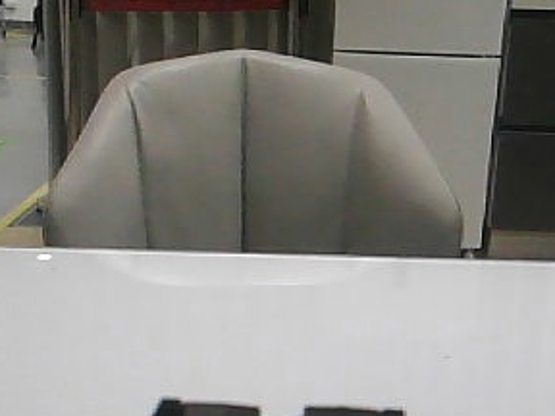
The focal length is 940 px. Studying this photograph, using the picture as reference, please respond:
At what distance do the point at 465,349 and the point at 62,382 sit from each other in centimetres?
29.3

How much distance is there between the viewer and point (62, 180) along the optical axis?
3.566ft

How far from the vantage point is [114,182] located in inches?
43.71

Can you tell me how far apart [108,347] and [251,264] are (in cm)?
23.3

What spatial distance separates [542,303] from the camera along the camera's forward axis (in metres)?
0.804

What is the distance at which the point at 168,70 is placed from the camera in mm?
1190

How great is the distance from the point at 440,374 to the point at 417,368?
17 mm

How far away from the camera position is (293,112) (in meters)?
1.193

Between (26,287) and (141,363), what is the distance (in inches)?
7.62

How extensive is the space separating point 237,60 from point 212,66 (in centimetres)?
3.6

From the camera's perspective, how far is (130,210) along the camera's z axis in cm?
112.5

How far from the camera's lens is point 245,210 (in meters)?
1.201

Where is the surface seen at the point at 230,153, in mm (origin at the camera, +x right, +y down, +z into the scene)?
(-59, -69, 1194)

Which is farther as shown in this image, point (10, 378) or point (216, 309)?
point (216, 309)

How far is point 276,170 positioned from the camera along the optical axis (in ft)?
3.910

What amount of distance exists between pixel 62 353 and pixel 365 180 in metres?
0.564

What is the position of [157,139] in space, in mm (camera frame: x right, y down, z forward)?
(-147, -83, 1158)

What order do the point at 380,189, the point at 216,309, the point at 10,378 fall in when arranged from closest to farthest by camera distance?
the point at 10,378 → the point at 216,309 → the point at 380,189

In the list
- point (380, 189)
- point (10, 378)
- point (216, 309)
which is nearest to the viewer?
point (10, 378)

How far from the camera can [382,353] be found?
2.253 feet

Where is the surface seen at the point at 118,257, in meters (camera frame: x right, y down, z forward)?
(-0.153, 0.047, 0.907)

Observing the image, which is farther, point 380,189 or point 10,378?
point 380,189
